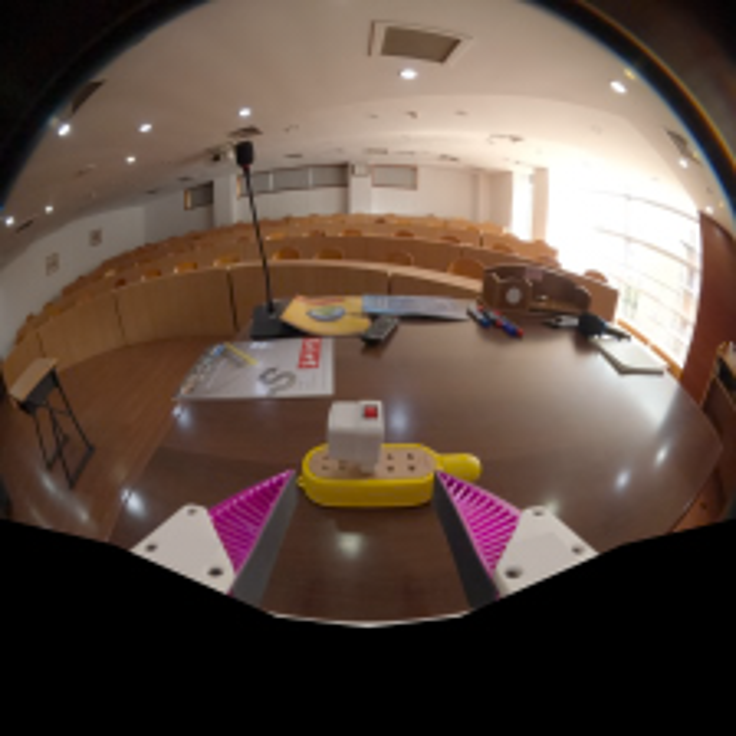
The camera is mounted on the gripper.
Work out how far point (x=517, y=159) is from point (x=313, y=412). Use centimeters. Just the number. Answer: 583.3
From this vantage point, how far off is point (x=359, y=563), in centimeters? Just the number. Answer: 20.6
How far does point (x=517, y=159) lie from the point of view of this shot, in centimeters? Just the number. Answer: 367.2
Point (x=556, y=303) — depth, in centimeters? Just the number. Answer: 83.0
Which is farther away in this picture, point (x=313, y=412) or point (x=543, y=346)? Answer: point (x=543, y=346)
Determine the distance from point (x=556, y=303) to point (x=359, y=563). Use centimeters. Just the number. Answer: 99.2
